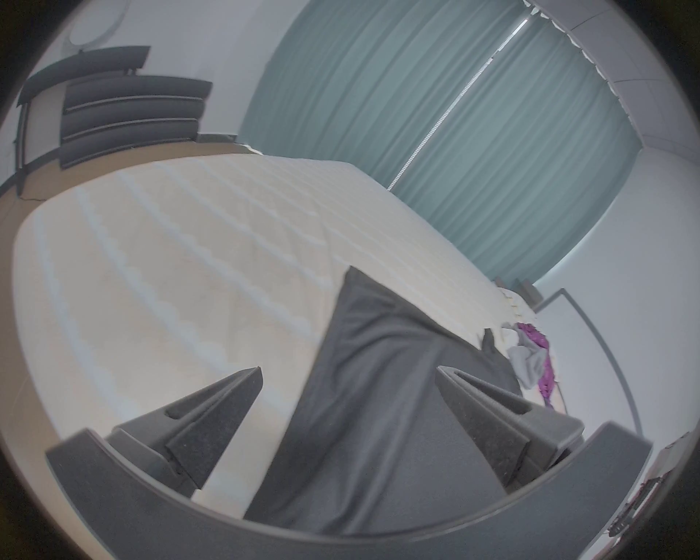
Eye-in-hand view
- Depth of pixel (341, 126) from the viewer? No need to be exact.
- 129cm
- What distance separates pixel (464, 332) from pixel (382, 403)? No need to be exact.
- 33cm
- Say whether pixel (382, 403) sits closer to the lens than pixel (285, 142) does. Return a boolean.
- true
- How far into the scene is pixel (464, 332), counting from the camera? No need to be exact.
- 41cm
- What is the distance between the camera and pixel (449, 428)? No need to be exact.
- 20cm
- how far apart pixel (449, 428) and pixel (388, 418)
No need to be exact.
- 12cm
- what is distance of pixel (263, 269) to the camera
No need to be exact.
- 22cm
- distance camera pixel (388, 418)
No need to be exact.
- 17cm
